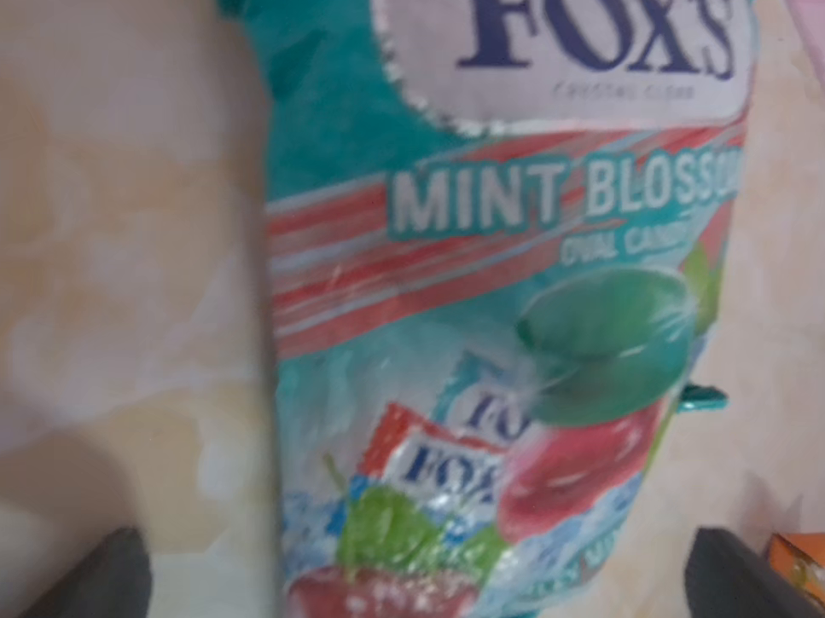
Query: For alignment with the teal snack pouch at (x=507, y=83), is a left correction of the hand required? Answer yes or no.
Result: No.
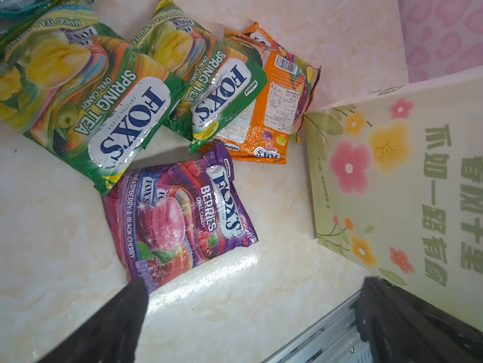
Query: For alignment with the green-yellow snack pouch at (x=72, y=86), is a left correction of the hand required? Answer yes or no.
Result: Yes.
